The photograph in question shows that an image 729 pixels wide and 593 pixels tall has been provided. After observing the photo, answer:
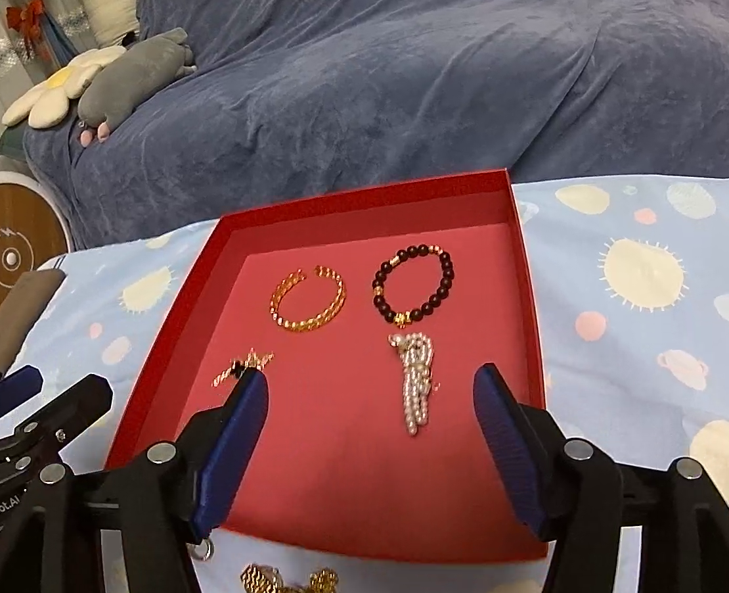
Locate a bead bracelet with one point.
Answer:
[412, 285]

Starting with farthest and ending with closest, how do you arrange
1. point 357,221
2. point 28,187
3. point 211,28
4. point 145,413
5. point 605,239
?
point 211,28 → point 28,187 → point 357,221 → point 605,239 → point 145,413

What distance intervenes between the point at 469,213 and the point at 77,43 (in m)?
1.96

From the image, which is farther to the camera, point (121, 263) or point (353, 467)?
point (121, 263)

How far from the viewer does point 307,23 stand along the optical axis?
915 millimetres

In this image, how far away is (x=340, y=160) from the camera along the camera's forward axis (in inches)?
30.20

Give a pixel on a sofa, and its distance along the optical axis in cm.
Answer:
[467,35], 62.7 cm

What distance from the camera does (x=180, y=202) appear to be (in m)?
0.92

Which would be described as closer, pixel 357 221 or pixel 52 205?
pixel 357 221

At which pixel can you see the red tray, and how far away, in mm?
(529, 298), 192 mm

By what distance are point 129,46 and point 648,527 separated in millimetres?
1938

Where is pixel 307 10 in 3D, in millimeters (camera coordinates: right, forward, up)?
(-161, 908, 785)

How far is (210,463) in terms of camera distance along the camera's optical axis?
0.250 feet

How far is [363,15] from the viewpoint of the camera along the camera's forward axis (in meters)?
0.86

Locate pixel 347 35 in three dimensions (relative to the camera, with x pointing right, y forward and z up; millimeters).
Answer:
(-42, 804, 605)

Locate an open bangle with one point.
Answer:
(307, 302)

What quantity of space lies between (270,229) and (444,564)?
28.1cm

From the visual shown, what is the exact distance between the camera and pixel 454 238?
0.30 metres

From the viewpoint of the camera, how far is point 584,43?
54.5 centimetres

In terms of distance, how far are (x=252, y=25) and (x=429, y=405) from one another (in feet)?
3.99

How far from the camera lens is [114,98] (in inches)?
35.77
